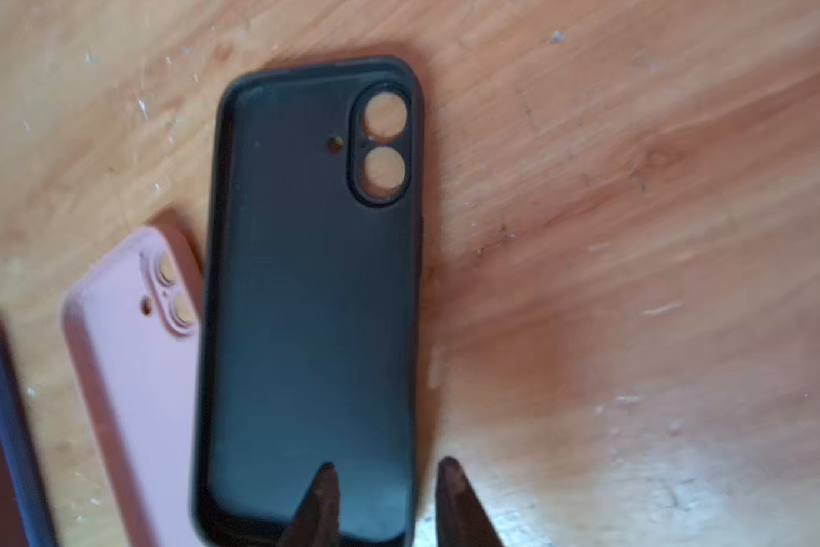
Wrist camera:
Does the robot need to move its hand up or down, as its camera sees things, to point at the dark-cased phone at (0, 539)? -> down
In the wrist camera, up or down from the end effector centerline, how far is the black case at (310, 332)? -> 0.5 cm up
Is the target, the dusty-pink phone case at (129, 328), left or right of where the fingers are? -> left
How far do I shift left or right to line up with the dark-cased phone at (0, 539)? -> 18.8 cm left
